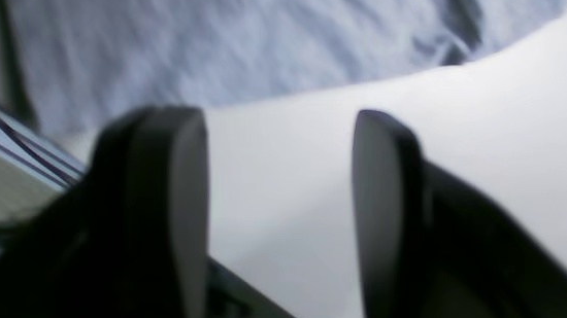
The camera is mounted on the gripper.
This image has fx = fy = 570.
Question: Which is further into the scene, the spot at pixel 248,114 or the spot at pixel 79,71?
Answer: spot at pixel 248,114

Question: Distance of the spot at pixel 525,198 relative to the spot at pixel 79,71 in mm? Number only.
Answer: 298

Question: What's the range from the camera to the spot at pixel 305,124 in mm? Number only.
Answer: 286

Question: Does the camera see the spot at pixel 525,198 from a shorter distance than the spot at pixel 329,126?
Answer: No

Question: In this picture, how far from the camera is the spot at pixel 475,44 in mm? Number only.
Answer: 323

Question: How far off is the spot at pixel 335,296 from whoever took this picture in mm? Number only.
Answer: 319

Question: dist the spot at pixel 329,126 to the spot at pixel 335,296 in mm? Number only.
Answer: 99

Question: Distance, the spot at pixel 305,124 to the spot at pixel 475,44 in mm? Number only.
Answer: 114

